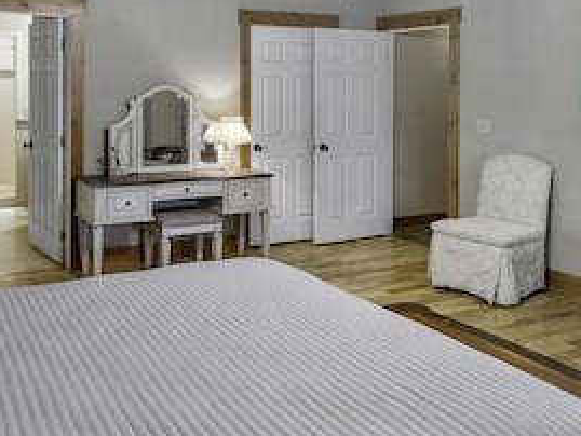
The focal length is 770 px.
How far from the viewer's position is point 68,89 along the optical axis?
572 centimetres

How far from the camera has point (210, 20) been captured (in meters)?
6.25

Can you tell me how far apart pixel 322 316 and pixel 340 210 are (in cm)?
475

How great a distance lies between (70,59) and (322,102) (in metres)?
2.24

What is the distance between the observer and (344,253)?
658 centimetres

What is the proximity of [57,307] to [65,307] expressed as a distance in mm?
28

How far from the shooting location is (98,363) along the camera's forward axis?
189 cm

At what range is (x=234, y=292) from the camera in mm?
2524

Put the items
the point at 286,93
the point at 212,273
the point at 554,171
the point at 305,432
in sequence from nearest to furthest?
the point at 305,432, the point at 212,273, the point at 554,171, the point at 286,93

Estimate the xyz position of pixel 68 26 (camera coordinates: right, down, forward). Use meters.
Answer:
(-1.67, -1.43, 5.68)

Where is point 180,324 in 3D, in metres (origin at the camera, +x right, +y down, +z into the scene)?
(-0.32, 0.31, 2.20)

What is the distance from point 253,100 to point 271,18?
2.33 ft

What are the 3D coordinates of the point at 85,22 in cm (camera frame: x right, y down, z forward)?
(-154, -146, 569)

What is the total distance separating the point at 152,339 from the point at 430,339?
0.76 meters

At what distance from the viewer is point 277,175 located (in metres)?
6.77

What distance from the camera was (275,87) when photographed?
21.8 ft

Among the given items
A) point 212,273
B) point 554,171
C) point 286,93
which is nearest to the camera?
point 212,273

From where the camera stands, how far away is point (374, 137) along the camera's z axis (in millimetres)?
7148

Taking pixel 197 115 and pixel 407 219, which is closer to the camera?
pixel 197 115

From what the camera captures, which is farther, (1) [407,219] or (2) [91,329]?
(1) [407,219]

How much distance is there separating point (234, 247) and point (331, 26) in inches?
84.9

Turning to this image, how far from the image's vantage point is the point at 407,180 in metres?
7.72
